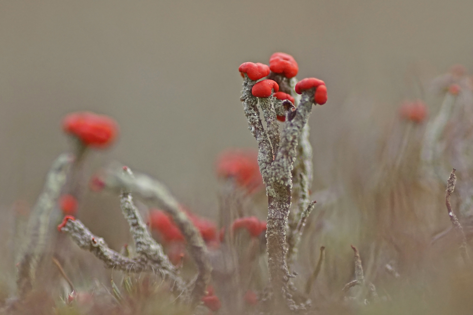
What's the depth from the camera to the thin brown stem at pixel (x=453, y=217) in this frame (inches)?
2.0 inches.
